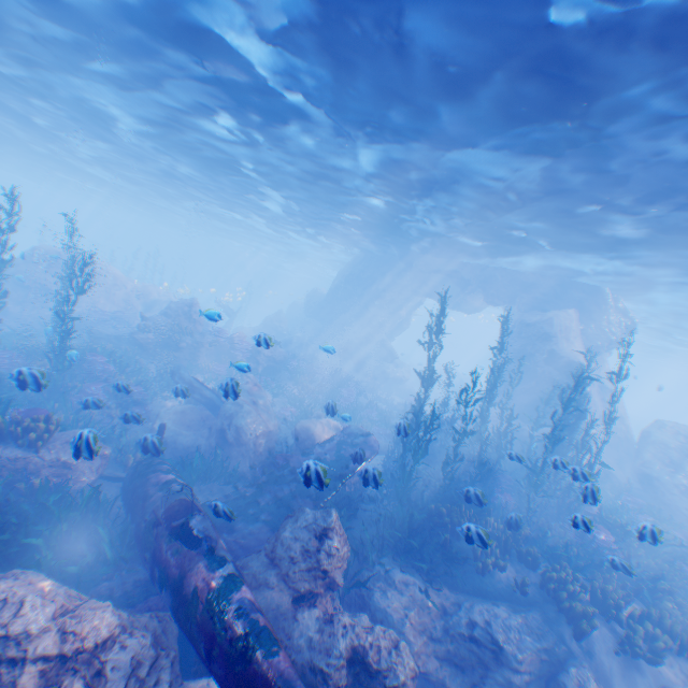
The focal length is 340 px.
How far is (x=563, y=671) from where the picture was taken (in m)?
7.82

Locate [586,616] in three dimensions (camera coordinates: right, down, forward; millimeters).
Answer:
(5973, 6715, 8477)

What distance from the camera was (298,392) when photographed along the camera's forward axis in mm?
21797

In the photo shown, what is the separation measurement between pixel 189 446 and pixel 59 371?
5724mm

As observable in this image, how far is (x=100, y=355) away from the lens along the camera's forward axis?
16219 mm

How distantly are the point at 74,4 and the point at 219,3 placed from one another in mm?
5076

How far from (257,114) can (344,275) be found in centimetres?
2274

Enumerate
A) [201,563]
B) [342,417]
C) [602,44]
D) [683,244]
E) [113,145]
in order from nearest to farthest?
1. [201,563]
2. [602,44]
3. [342,417]
4. [683,244]
5. [113,145]

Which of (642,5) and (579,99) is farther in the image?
(579,99)

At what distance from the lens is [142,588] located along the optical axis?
22.2 ft

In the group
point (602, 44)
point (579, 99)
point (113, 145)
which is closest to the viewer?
point (602, 44)

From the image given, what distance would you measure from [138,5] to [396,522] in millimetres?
16089

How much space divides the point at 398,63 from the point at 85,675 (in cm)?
1290

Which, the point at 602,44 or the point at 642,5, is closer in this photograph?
the point at 642,5

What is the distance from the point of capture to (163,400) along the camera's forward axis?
1645 centimetres

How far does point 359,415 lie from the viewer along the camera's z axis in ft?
73.8

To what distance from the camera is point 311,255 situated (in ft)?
150

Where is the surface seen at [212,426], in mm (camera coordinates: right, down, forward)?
(-5159, 3222, 13477)

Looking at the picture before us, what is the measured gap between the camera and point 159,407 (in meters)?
15.9

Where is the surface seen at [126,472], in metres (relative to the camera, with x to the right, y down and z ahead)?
(-6.82, 4.03, 10.78)

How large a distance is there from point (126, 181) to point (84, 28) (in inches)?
977

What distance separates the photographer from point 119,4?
363 inches

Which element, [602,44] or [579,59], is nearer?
[602,44]
